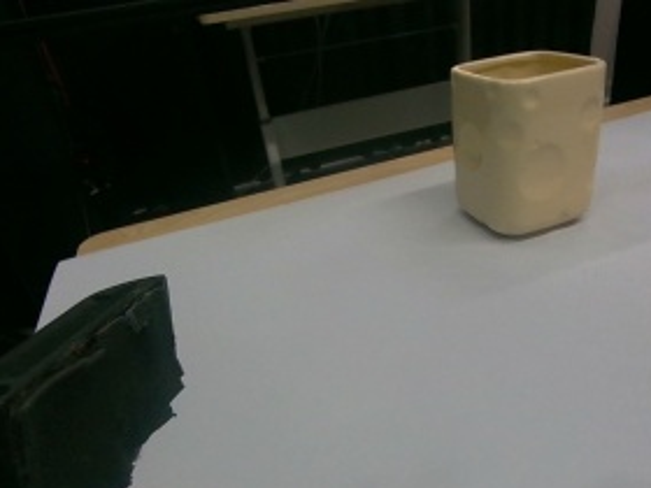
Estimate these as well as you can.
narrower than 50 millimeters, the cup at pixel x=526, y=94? No
